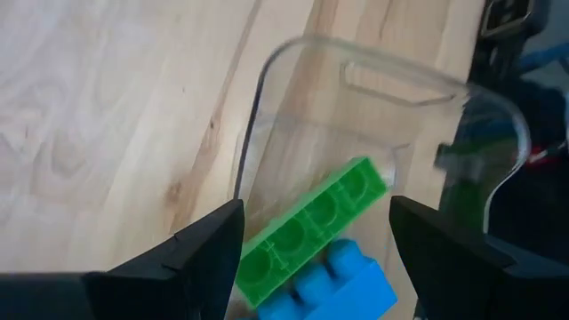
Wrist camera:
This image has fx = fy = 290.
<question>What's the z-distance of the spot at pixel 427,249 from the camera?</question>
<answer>~7.9 centimetres</answer>
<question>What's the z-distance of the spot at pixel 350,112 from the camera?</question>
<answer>~25.9 centimetres</answer>
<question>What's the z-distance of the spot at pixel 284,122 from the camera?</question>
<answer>~24.0 centimetres</answer>
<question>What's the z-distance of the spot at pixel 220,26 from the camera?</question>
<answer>~22.6 centimetres</answer>
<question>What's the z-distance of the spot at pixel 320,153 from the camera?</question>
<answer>~24.8 centimetres</answer>
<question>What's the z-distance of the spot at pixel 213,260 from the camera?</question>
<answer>~7.7 centimetres</answer>
